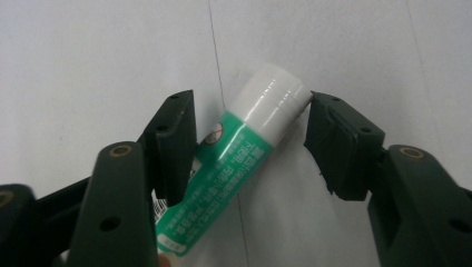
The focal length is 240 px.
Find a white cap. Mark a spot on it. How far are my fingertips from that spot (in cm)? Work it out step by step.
Where the fingertips would meet: pixel (246, 123), depth: about 10.8 cm
White cap: pixel (269, 104), depth: about 8.9 cm
Forward = object depth - fingertip depth = 8.9 - 10.8 = -1.9 cm
Right of the fingertips: about 0.8 cm
Down from the fingertips: about -0.6 cm
Straight-line distance = sqrt(forward^2 + right^2 + down^2) = sqrt((-1.9)^2 + 0.8^2 + (-0.6)^2) = 2.1 cm
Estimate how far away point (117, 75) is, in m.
0.12
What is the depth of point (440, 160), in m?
0.10
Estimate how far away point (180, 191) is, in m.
0.07
